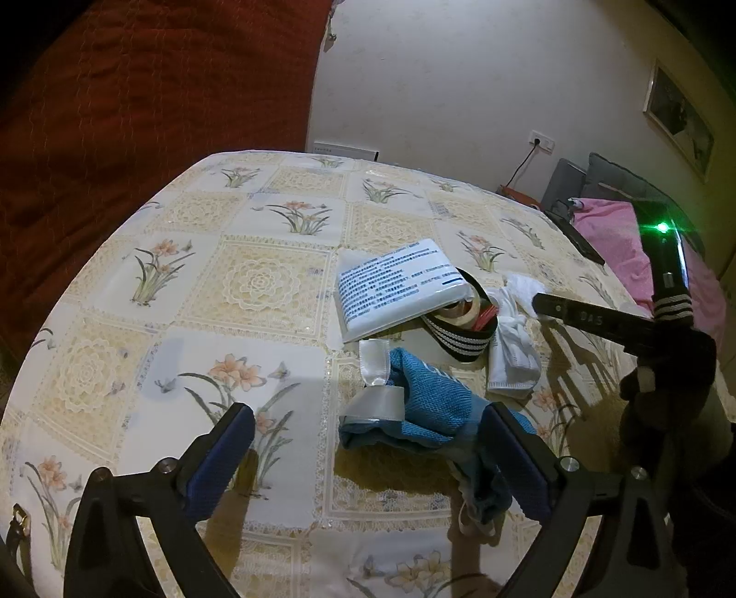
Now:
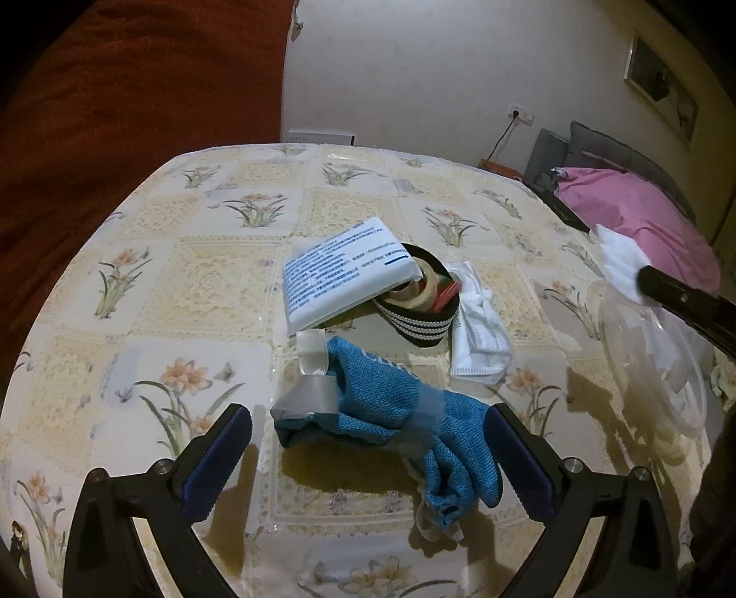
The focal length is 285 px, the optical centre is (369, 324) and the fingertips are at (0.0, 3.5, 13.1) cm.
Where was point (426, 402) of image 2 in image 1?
[477, 412]
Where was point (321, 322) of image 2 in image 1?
[376, 332]
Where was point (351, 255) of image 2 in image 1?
[409, 272]
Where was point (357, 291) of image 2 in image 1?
[414, 307]
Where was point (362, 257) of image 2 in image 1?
[420, 275]
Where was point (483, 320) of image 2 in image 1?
[518, 341]
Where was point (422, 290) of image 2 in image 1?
[467, 310]
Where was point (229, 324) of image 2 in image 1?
[281, 325]
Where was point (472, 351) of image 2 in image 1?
[508, 367]
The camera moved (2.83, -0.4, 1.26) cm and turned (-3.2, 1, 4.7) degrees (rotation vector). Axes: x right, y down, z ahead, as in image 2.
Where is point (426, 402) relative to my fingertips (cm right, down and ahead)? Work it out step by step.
Match in image 1: (477, 412)
Lens distortion: too large to triangulate
Depth by eye ≈ 11.1 cm
Right of the camera ≈ 2.3 cm
Down from the camera ≈ 3.2 cm
From the fingertips = (right, down, depth) − fingertips = (2.3, 3.2, 11.1) − (0.0, 3.5, 13.1) = (2.3, -0.3, -2.0) cm
Between the fingers? maybe
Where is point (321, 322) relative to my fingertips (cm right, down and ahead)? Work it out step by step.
Match in image 1: (376, 332)
Lens distortion: small
Without the rotation = (376, 332) rotated by (3.2, -1, -4.7) degrees = (371, 316)
Disparity in x = 371 − 321 = 50 px
Pixels from centre = 371 − 369 = 2 px
Depth = (focal length × move right − pixels from centre × move ahead) ÷ disparity = (285 × 2.83 − 2 × 1.26) ÷ 50 = (806.55 − 2.52) ÷ 50 = 804.03 ÷ 50 = 16.1 cm
Right of the camera = (x − centre x) × depth ÷ focal length = (321 − 369) × 16.1 ÷ 285 = -2.7 cm
Down from the camera = (y − centre y) × depth ÷ focal length = (322 − 324) × 16.1 ÷ 285 = -0.1 cm
From the fingertips = (right, down, depth) − fingertips = (-2.7, -0.1, 16.1) − (0.0, 3.5, 13.1) = (-2.7, -3.6, 3.0) cm
Between the fingers? no
